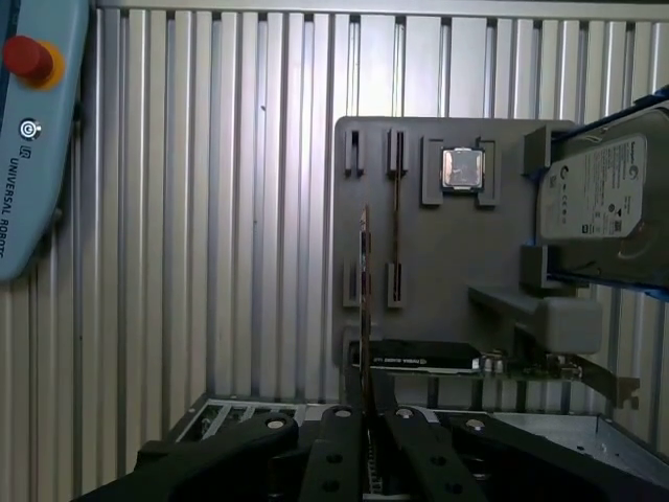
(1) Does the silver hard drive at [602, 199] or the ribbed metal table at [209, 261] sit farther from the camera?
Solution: The ribbed metal table.
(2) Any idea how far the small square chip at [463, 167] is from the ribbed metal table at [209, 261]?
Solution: 9.0 inches.
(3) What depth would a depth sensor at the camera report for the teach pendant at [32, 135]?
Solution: 12.4 inches.
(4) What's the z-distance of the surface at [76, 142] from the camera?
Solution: 14.0 inches.
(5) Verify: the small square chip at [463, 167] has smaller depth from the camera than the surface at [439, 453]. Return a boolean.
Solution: False
